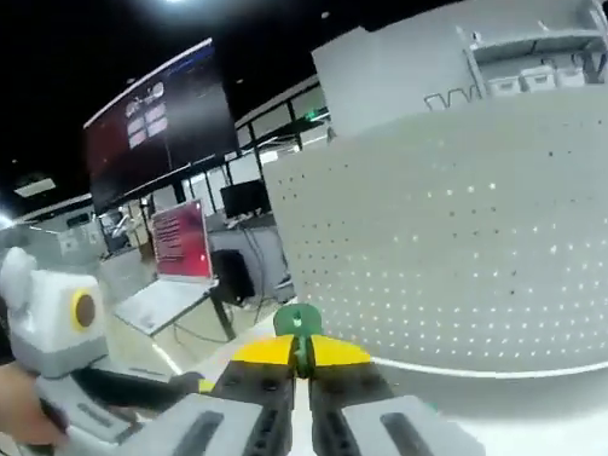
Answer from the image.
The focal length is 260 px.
> Depth-wise, pixel (204, 235) or pixel (317, 90): which comes first?
Pixel (204, 235) sits closer.
> Find the distance between pixel (449, 356) and the camera.
I'd say 304 mm.
> Which one's further back, pixel (340, 91) or pixel (405, 255)?
Pixel (340, 91) sits farther back.
> pixel (381, 188) further than 390 mm from cam
No
> dist pixel (204, 235) to pixel (317, 90)?
Looks like 3663 mm.
